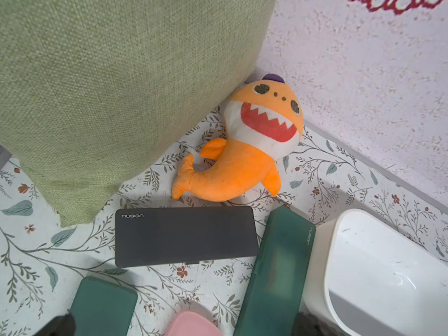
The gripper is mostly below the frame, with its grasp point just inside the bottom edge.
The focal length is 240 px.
Can you tell me the distance from the gripper's fingers to the black case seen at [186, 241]? Give it in cm. Return JSON. -> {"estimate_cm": 22.0}
